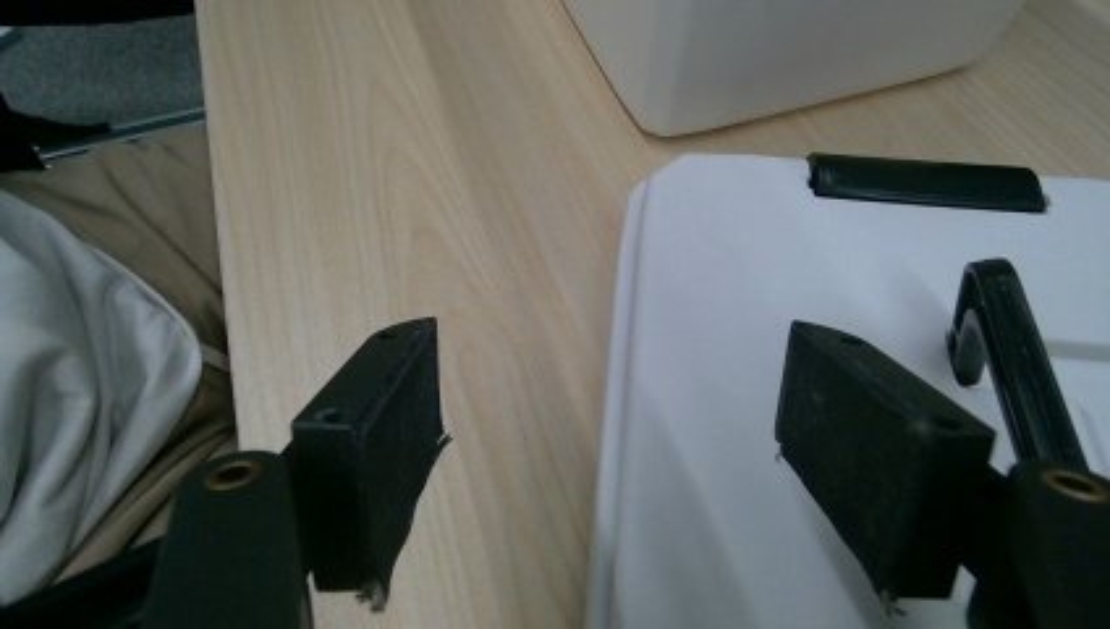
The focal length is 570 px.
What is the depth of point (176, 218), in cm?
31.3
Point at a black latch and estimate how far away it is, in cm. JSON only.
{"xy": [928, 182], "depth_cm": 17.7}
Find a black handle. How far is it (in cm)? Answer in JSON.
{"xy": [1001, 334], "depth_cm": 10.2}
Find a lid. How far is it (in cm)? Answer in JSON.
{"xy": [786, 263], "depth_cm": 16.6}
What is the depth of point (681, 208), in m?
0.177
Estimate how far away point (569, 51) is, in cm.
25.7
